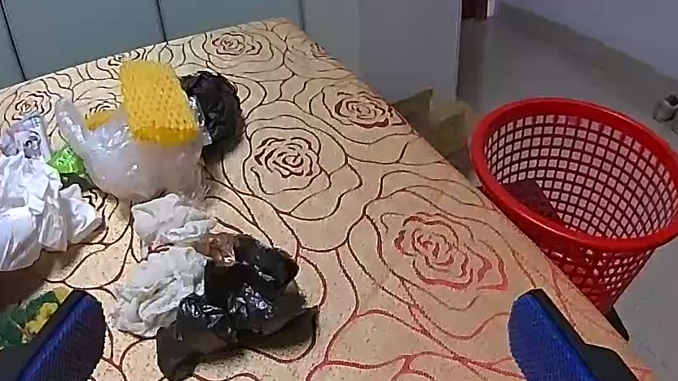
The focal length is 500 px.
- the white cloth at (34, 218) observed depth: 298 mm
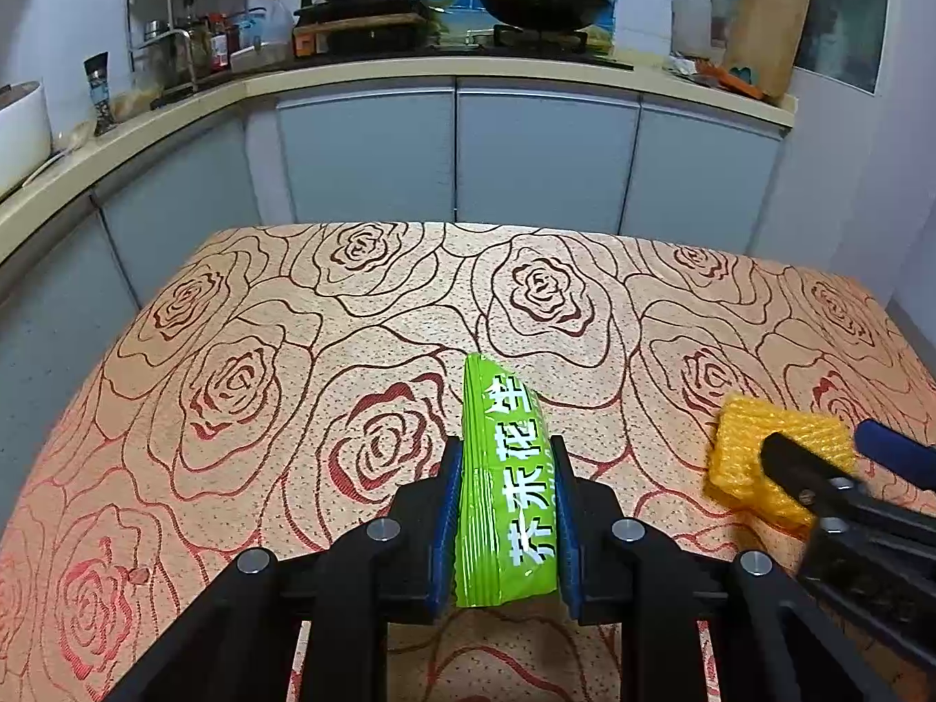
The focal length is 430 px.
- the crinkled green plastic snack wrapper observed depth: 80 mm
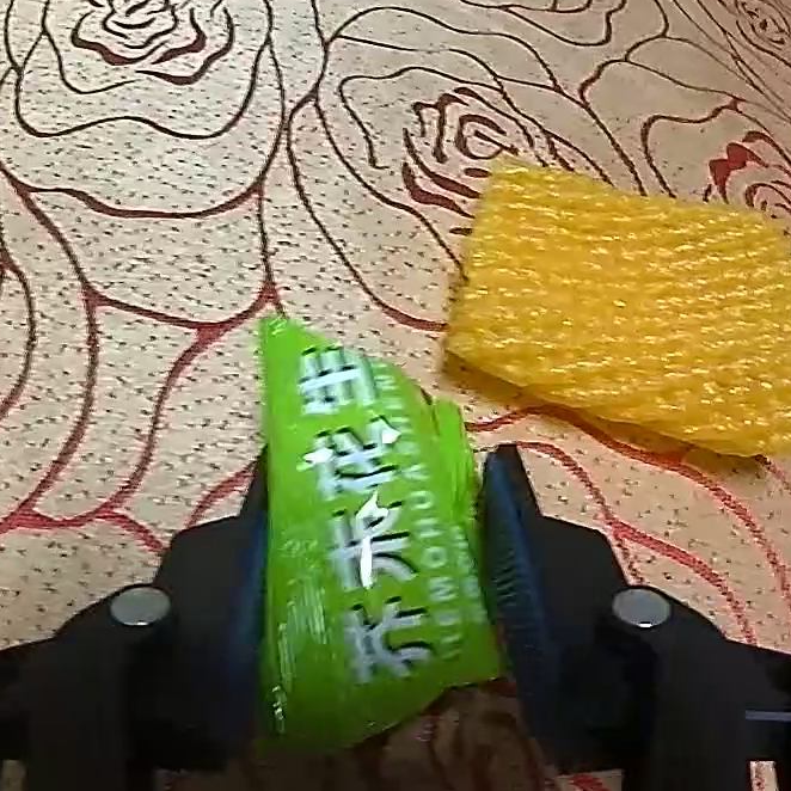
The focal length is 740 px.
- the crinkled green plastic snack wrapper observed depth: 86 mm
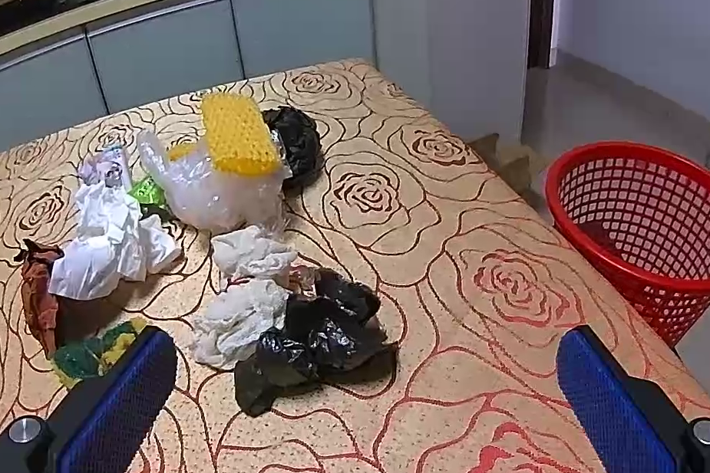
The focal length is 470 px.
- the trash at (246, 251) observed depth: 276 mm
